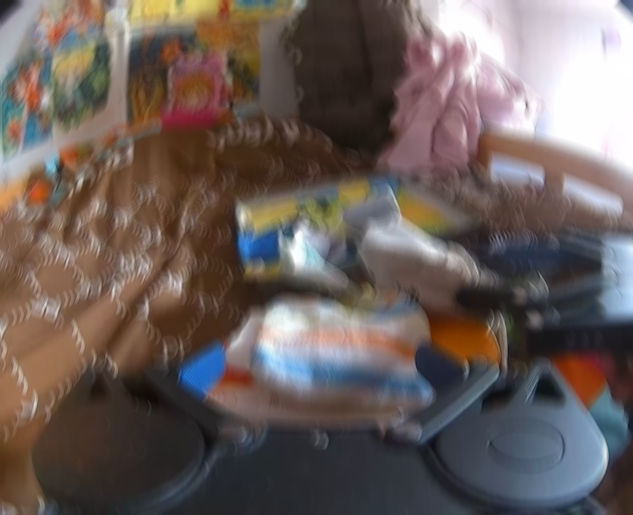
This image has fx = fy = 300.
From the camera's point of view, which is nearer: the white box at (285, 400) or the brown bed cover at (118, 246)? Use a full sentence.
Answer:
For the white box at (285, 400) versus the brown bed cover at (118, 246), closer to the camera is the white box.
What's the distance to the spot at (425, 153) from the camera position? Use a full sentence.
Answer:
Looking through the camera, the spot at (425, 153) is about 23.1 inches away.
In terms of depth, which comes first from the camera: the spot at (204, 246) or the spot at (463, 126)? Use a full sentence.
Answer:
The nearer to the camera, of the spot at (204, 246) and the spot at (463, 126), is the spot at (204, 246).
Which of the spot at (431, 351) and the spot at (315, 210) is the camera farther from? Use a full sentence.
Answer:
Between the spot at (431, 351) and the spot at (315, 210), the object deeper in the scene is the spot at (315, 210).
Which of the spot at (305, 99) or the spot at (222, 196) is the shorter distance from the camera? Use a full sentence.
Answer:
Of the spot at (305, 99) and the spot at (222, 196), the one in front from the camera's view is the spot at (222, 196).
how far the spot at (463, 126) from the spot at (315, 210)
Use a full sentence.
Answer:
The distance from the spot at (463, 126) to the spot at (315, 210) is 15.0 inches.
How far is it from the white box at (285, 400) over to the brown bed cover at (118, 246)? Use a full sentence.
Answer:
The vector from the white box at (285, 400) to the brown bed cover at (118, 246) has a length of 15.0 inches.
